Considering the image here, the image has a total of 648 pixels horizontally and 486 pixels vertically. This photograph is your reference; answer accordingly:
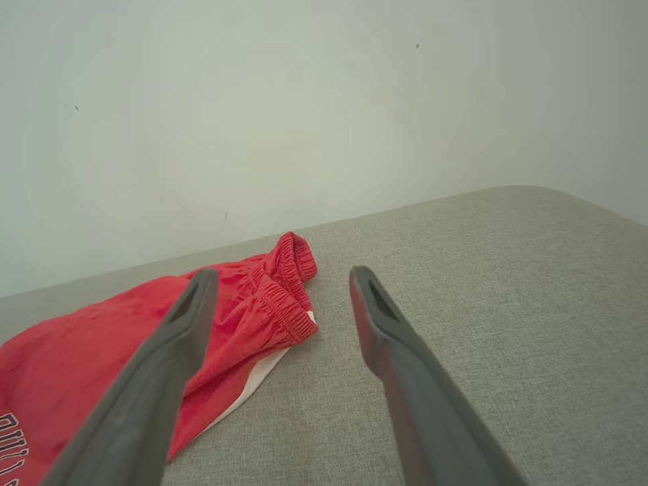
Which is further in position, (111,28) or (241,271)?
(111,28)

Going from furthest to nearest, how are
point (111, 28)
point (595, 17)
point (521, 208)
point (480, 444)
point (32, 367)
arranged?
point (595, 17)
point (111, 28)
point (521, 208)
point (32, 367)
point (480, 444)

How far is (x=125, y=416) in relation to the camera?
0.185 feet

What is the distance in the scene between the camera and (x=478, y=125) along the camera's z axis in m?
0.615

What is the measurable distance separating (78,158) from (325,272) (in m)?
0.543

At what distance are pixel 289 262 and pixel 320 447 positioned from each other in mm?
154

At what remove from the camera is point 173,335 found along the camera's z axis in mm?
77

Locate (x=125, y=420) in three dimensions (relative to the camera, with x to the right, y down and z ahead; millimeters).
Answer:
(-37, 33, 56)

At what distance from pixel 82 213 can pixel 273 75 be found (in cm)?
45.3

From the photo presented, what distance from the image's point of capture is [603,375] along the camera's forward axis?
194mm

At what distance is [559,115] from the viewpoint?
619 millimetres

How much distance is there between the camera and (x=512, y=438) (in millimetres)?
173

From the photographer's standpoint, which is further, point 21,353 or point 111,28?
point 111,28

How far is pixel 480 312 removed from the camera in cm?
25.5

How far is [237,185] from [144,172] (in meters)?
0.173

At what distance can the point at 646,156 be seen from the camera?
65.6cm

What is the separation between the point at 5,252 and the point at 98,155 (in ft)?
1.052

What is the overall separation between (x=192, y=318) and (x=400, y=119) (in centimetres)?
59.3

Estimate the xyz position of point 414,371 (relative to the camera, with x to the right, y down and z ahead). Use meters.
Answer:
(0.020, 0.029, 0.073)

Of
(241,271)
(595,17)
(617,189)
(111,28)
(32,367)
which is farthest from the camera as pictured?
(617,189)

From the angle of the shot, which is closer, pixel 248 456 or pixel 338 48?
pixel 248 456

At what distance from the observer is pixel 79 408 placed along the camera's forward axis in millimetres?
196

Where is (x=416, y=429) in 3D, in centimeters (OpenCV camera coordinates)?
(1.8, 3.7, 6.3)
